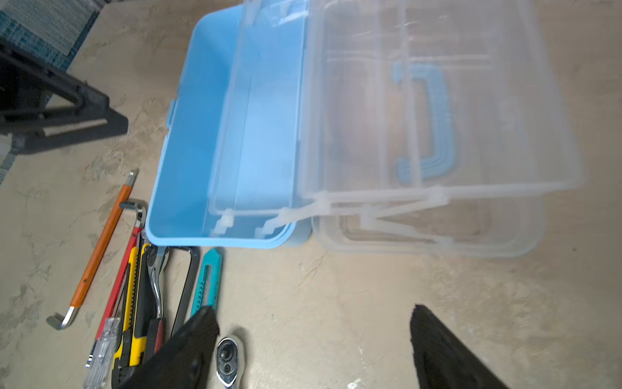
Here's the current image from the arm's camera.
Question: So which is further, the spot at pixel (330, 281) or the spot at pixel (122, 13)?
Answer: the spot at pixel (122, 13)

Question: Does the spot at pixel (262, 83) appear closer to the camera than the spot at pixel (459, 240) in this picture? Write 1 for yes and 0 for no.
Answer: 0

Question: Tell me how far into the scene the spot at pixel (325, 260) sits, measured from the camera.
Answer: 0.251 m

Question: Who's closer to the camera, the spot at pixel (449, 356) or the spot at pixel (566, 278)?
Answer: the spot at pixel (449, 356)

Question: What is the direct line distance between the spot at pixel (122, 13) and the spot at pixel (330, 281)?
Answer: 0.680 m

